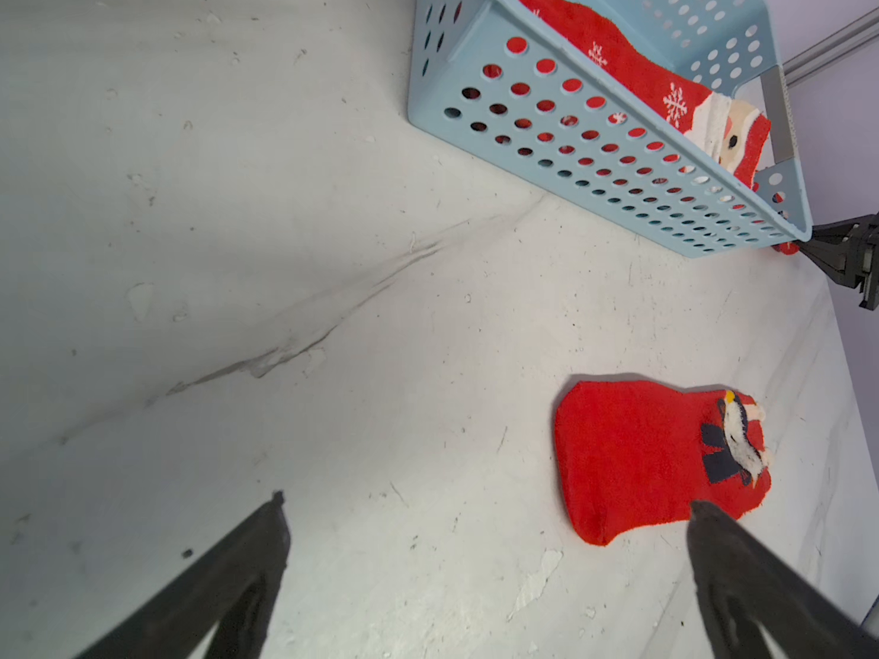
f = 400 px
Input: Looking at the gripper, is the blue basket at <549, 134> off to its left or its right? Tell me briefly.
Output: Right, as far as I can tell.
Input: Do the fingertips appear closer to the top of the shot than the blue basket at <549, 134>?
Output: No.
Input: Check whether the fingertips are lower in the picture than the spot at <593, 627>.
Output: No.
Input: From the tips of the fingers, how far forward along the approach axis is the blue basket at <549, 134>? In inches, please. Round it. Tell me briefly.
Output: About 6 inches along the axis.
